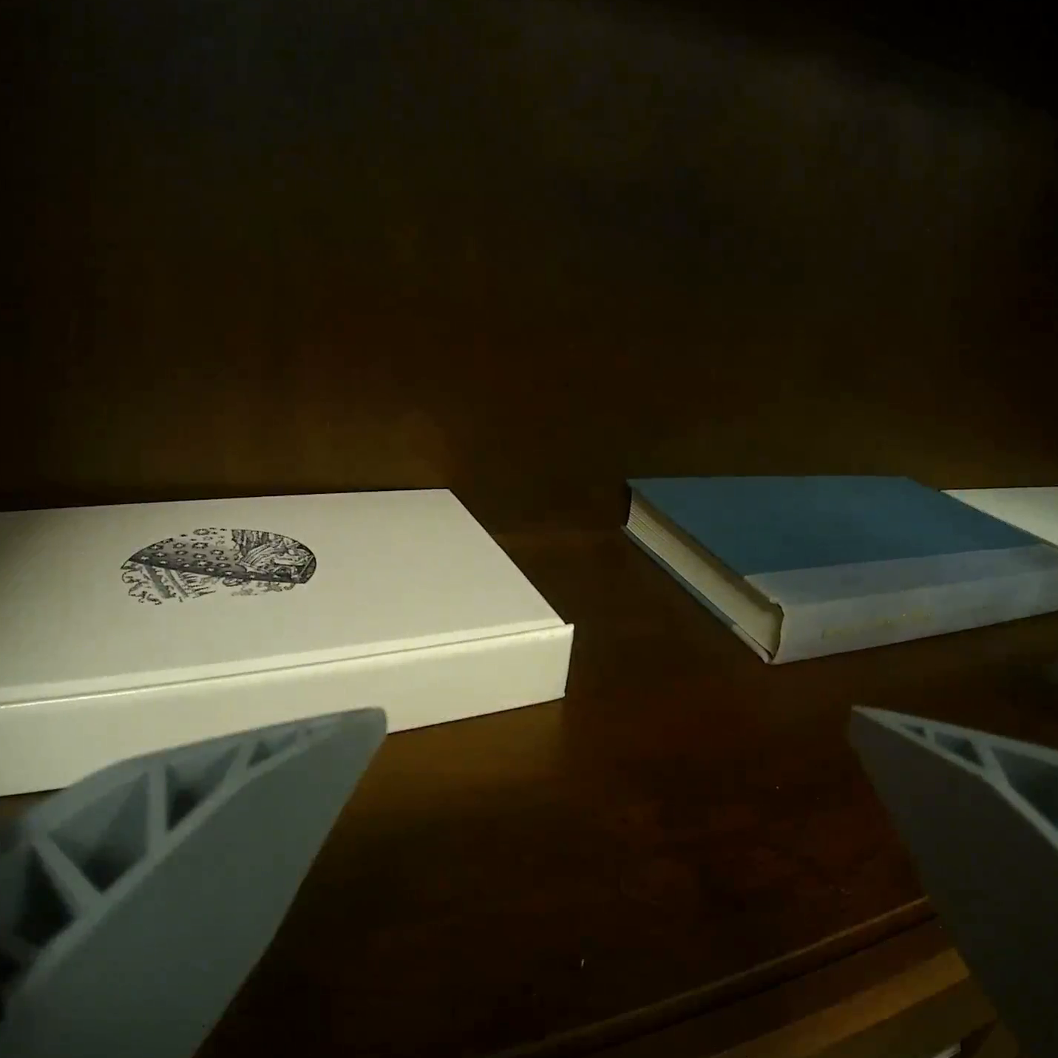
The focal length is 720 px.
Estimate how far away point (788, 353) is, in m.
0.457
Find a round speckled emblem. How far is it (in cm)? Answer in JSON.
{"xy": [211, 560], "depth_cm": 28.0}
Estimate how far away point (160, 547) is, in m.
0.282
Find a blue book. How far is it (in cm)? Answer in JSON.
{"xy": [816, 565], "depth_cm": 35.6}
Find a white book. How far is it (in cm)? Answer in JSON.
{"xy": [66, 641], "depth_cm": 21.3}
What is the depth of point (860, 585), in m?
0.341
